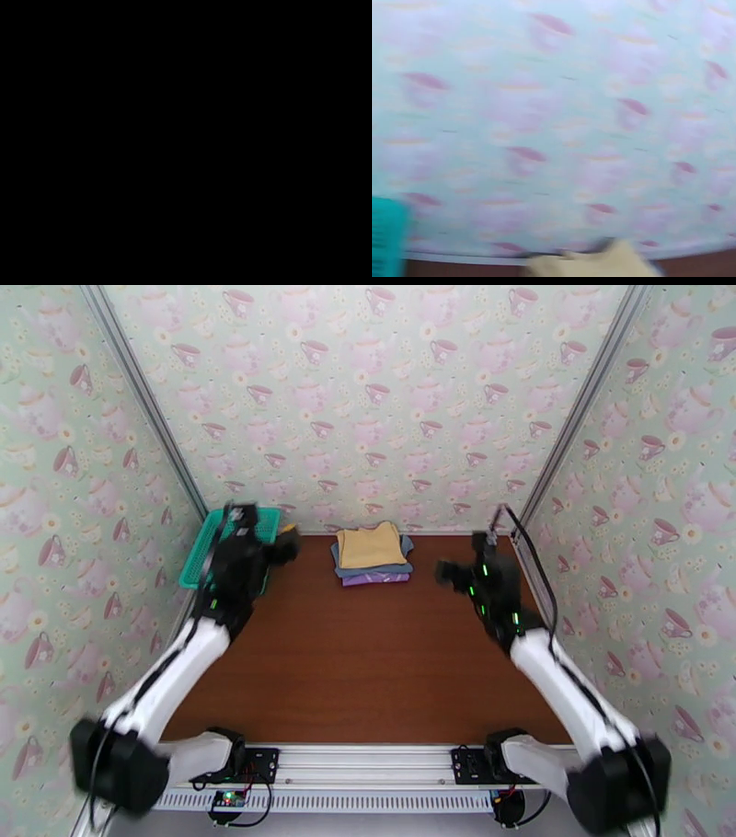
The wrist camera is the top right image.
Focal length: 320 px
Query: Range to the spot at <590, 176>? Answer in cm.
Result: approx. 52.3 cm
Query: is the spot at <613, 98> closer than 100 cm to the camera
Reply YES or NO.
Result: YES
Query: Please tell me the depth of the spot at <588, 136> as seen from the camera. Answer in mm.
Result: approx. 486 mm
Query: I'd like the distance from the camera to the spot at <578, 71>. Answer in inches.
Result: approx. 17.0 in
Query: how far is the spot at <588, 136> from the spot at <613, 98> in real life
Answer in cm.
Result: approx. 7.0 cm
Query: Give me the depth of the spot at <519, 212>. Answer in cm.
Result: approx. 52.0 cm
